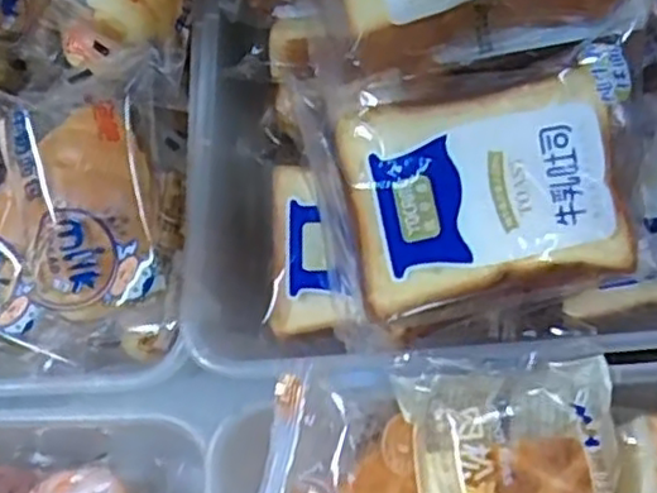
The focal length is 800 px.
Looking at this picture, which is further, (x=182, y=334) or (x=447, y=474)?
(x=182, y=334)

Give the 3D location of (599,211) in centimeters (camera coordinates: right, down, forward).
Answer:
(10.4, -1.3, 30.0)

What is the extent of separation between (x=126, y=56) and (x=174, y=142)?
2.10 inches

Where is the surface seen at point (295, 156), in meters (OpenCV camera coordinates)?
(-0.017, -0.046, 0.409)

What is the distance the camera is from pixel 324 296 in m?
0.39

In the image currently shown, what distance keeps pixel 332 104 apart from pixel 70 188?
13.1 cm

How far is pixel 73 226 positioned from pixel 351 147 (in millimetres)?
115

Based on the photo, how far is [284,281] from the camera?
1.292ft

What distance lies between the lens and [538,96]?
11.63 inches

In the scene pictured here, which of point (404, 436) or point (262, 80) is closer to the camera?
point (404, 436)

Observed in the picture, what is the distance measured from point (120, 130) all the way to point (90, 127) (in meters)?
0.01

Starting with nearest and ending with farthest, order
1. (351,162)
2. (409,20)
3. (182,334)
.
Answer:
(409,20)
(351,162)
(182,334)

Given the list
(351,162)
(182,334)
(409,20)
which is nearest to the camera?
(409,20)

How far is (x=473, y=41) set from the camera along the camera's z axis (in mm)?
303

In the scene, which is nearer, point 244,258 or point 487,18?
point 487,18

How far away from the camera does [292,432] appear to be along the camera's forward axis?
1.075ft

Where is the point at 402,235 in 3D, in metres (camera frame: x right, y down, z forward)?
(0.029, -0.004, 0.311)

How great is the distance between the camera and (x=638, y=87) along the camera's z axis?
0.35 meters

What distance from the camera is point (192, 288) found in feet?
1.18

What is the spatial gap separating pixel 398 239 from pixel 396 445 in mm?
81

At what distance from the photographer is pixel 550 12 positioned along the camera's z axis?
29.0 centimetres

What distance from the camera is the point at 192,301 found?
358 mm
